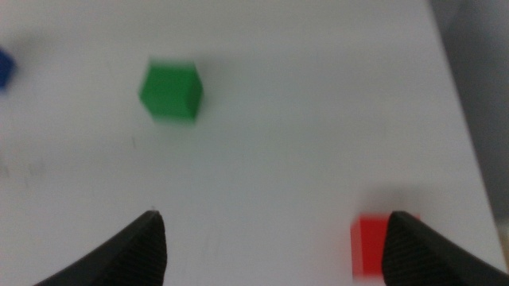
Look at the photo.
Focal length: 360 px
Advance the TCP 70 mm along its approach direction: would it remain short of the small matte red cube at (374, 244)?
Answer: Yes.
Does the small matte red cube at (374, 244) appear on the right-hand side relative to the gripper?
Answer: Yes.
I'd like to know the vertical offset, gripper frame, from my fingers' line to the small matte red cube at (374, 244). No need to be exact. Answer in a sentence.
Answer: Seen from the wrist camera, the small matte red cube at (374, 244) sits off the gripper axis vertically, at 103 mm down.
